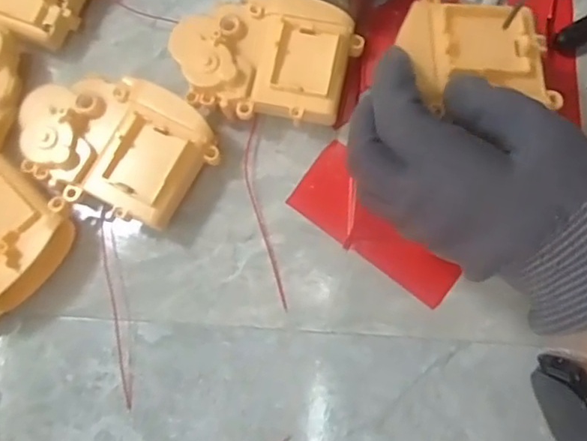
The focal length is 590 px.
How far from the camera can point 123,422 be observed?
1.046 ft

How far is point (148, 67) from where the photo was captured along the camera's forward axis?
1.198 ft

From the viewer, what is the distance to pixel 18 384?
0.328 m

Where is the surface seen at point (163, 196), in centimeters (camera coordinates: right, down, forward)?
(-6.8, -1.3, 31.3)

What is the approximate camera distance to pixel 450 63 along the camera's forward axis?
25.9 cm

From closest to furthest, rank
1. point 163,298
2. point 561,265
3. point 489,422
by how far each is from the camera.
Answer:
point 561,265, point 489,422, point 163,298

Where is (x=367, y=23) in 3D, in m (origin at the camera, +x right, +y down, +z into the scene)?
(0.044, -0.118, 0.342)

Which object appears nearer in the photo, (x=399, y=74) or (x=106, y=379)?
(x=399, y=74)

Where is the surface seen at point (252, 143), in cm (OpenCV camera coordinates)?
(-2.4, -4.5, 34.4)

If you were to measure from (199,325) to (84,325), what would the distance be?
63mm

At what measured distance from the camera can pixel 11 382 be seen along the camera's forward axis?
1.078ft

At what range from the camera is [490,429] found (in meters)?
0.299

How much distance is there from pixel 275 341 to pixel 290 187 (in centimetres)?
8.4

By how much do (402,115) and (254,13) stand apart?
0.143m

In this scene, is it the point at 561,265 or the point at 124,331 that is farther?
the point at 124,331

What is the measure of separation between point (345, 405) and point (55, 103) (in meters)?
0.222

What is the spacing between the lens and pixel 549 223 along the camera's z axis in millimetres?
214

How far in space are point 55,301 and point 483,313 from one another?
0.231m

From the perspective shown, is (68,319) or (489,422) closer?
(489,422)

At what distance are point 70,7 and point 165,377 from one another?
220mm

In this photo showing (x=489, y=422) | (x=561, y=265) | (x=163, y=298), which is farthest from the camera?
(x=163, y=298)

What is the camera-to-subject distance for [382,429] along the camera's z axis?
12.05 inches

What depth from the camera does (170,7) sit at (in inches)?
14.46
